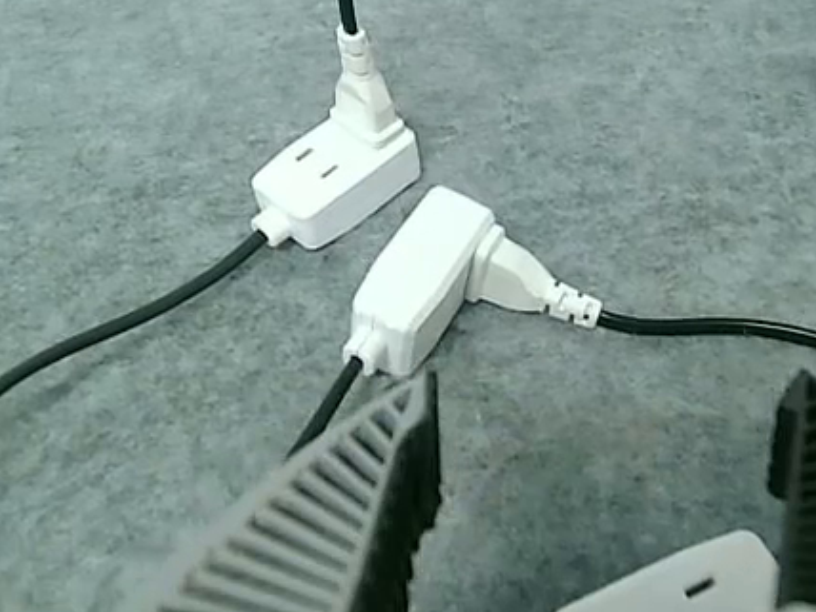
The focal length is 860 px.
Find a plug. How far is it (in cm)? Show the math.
Position in the image: (353, 163)
Opposite edges: (307, 132), (405, 188)
Size in pixels = sqrt((405 - 307)^2 + (188 - 132)^2) = 113 px
Real size ≈ 3.6 cm
Distance = focal length * real size / size in pixels = 860 * 3.6 / 113 = 27.4 cm
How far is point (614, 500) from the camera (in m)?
0.21
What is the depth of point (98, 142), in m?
0.31
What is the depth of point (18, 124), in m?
0.32
